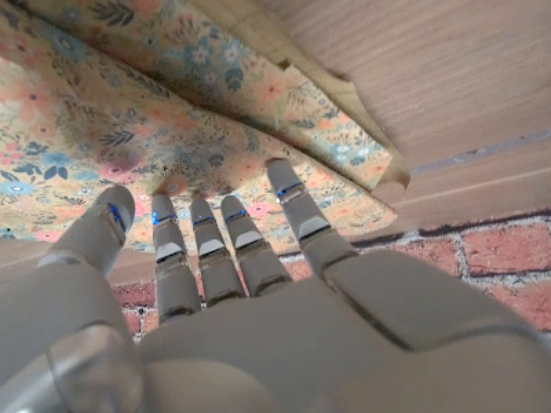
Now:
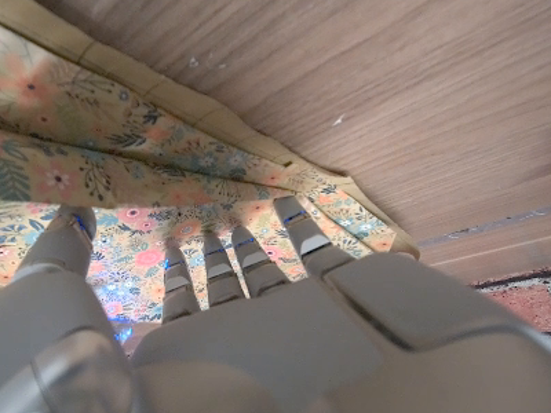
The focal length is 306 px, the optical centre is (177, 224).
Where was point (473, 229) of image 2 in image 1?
[481, 150]
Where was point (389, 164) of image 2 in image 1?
[397, 50]
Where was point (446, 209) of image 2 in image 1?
[456, 122]
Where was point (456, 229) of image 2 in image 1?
[464, 149]
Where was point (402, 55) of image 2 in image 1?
out of view
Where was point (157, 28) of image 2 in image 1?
out of view
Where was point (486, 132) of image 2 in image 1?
[516, 7]
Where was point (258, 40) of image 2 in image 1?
out of view
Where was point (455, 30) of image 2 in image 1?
out of view
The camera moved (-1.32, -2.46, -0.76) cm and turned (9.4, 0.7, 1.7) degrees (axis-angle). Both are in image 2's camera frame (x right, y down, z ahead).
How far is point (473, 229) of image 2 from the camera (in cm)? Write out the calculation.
Match in image 1: (481, 150)
Lens distortion: small, but non-square pixels can throw off triangulation
Depth: about 26.3 cm
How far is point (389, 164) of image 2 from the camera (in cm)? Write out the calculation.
Match in image 1: (397, 50)
Lens distortion: small, but non-square pixels can throw off triangulation
Depth: about 16.6 cm
